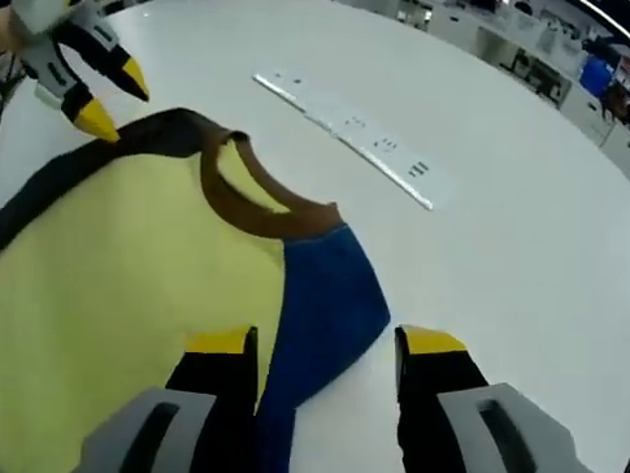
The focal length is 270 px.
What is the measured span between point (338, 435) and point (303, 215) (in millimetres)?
147

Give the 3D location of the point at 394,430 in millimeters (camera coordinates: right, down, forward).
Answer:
(44, 116, 128)

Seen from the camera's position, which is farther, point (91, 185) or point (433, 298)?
point (91, 185)

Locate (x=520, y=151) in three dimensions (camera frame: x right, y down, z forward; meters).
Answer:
(0.286, -0.111, 0.291)

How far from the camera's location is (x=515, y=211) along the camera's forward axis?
22.7 cm

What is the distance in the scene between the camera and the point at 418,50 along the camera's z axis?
47.1 cm

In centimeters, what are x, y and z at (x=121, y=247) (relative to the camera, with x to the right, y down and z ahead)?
(-14.8, 1.2, 17.4)

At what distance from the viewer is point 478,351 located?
155 mm

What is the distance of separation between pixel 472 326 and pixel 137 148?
338 millimetres

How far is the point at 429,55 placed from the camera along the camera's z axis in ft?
1.505

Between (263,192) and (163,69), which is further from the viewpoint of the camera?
(163,69)

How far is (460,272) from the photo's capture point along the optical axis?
188 millimetres

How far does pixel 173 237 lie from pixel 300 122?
174 millimetres

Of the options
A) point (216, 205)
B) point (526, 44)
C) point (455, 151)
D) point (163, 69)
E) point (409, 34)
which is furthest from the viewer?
point (526, 44)

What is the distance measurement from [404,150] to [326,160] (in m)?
0.085

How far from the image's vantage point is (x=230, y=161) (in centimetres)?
21.9

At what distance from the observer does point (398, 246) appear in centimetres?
19.8

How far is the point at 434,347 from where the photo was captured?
3.35 inches

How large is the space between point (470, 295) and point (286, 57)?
417 mm

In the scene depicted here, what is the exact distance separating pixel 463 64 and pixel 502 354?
600 millimetres

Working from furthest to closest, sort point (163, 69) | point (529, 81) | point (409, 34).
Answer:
point (529, 81)
point (409, 34)
point (163, 69)

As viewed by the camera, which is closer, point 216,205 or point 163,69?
point 216,205

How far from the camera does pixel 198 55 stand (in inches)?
14.96
